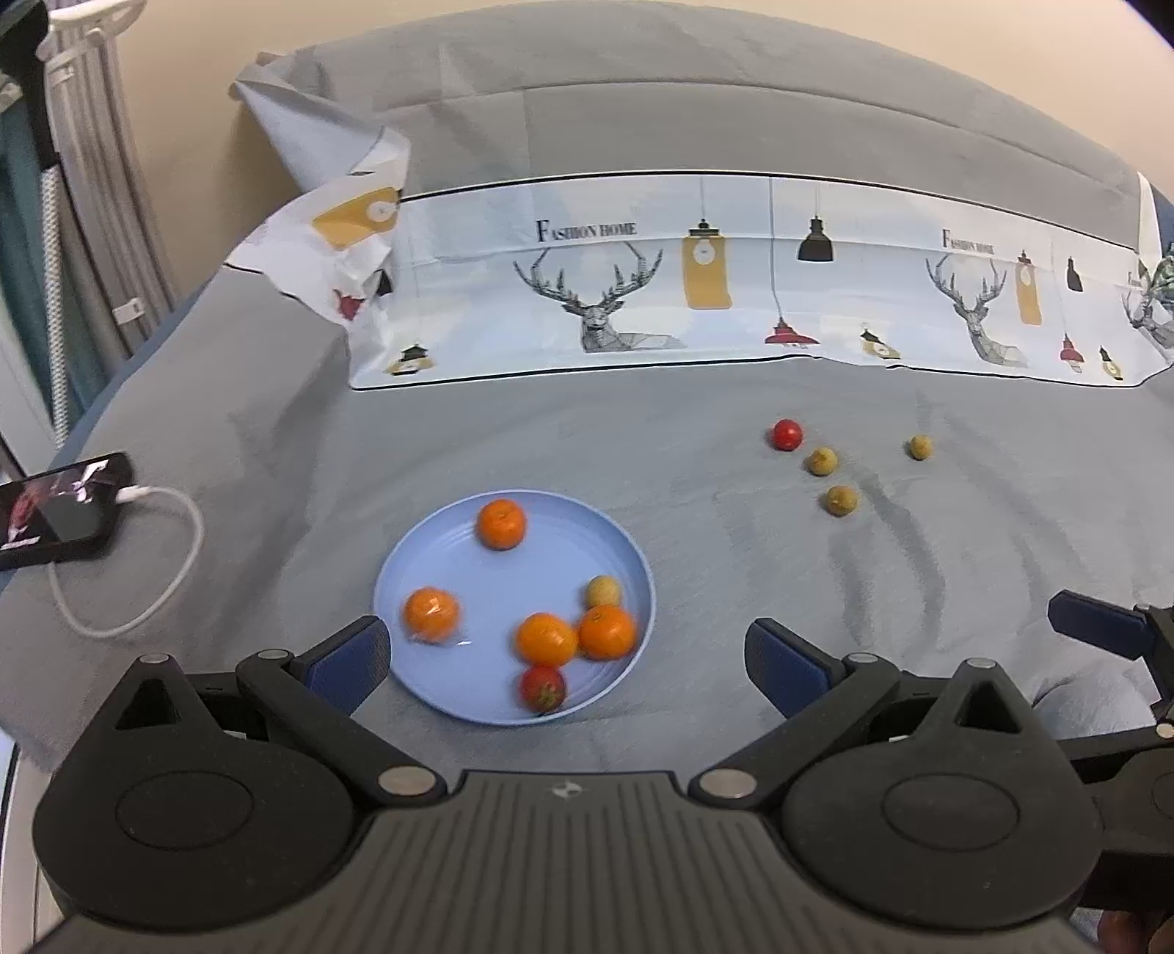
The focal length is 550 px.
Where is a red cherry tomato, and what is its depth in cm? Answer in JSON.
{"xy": [544, 687], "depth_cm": 32.1}
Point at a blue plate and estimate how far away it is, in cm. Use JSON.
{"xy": [467, 677], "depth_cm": 34.6}
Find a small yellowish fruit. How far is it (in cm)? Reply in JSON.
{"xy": [605, 591], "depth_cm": 37.6}
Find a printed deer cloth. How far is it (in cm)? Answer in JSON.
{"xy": [617, 269], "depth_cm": 67.2}
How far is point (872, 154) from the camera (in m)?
0.572
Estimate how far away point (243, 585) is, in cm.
32.7
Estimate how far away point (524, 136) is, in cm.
56.7
